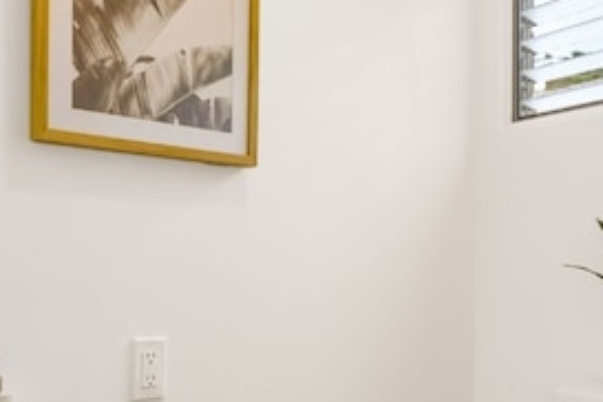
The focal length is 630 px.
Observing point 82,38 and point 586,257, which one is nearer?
point 82,38

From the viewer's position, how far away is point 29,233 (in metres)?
1.10

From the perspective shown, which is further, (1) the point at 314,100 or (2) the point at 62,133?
(1) the point at 314,100

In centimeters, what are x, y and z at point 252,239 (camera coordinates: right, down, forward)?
(-12, 9, 143)

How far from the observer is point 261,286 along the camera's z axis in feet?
4.70

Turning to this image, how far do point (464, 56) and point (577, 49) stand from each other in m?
0.30

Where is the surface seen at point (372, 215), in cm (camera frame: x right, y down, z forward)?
(18, 5, 171)

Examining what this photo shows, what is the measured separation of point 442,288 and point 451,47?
2.36 feet

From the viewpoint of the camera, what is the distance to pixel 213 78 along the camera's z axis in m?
1.37

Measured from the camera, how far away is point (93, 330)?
1154 mm

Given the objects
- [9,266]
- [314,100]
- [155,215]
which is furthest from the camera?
[314,100]

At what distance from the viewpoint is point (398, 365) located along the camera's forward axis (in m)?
1.74

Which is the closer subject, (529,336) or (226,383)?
(226,383)

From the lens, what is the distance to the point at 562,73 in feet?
6.55

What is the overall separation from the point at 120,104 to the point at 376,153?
76 centimetres

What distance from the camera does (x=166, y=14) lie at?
4.29 feet

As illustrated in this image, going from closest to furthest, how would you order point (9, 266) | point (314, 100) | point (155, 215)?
point (9, 266)
point (155, 215)
point (314, 100)

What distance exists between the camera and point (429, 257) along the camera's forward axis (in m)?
1.87

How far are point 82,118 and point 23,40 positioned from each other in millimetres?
168

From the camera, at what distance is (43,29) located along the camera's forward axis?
1120 millimetres

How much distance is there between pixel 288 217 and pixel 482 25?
39.6 inches

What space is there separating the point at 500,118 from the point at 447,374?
2.59 ft

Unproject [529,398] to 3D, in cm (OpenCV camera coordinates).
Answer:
(65, 58, 185)
